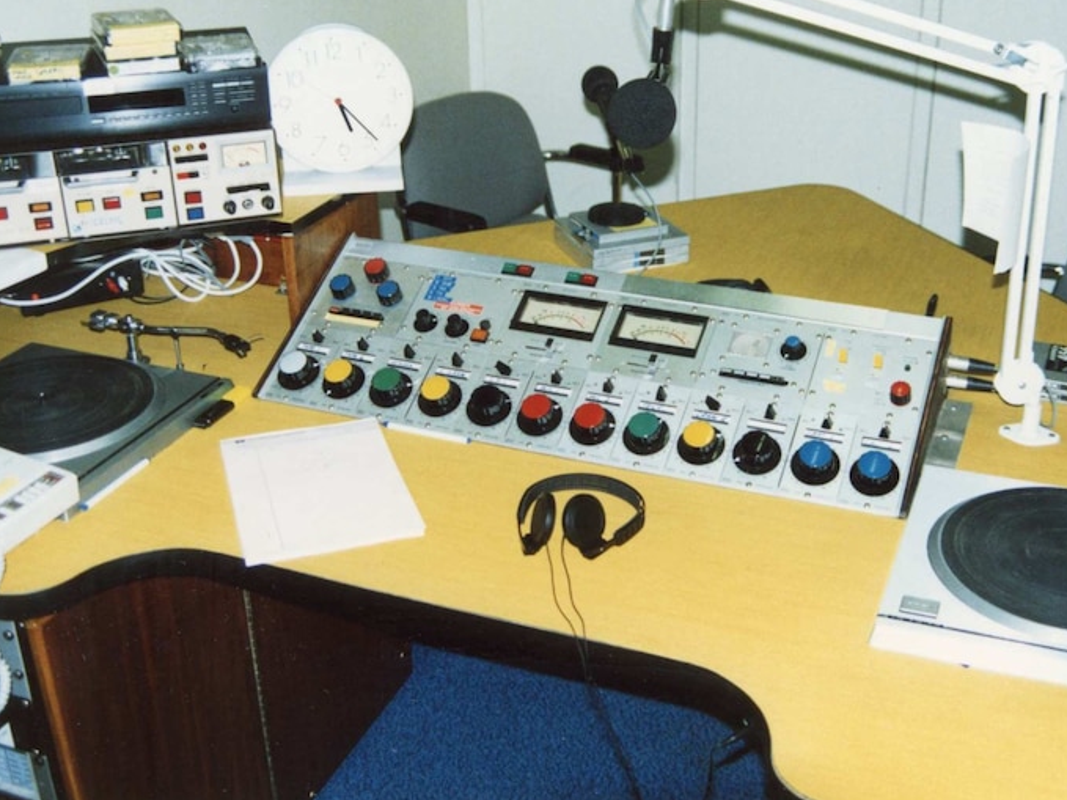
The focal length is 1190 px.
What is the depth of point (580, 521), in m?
1.49
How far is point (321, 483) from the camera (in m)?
1.60
